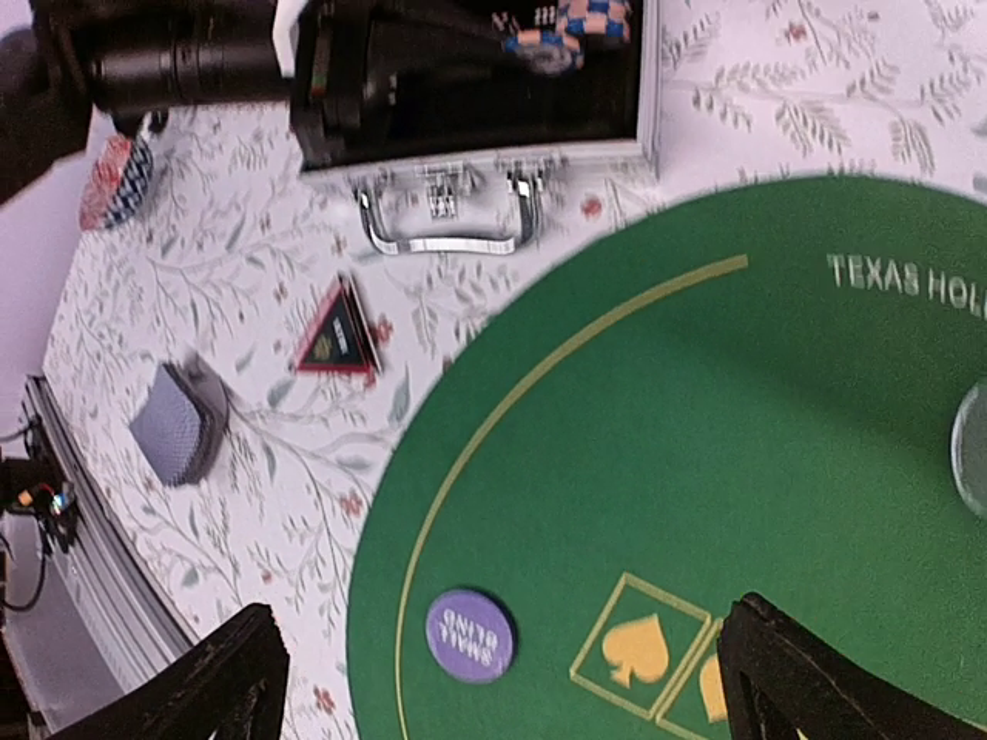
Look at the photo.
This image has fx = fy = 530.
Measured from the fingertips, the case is 218 millimeters away.
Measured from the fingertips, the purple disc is 155 millimeters away.
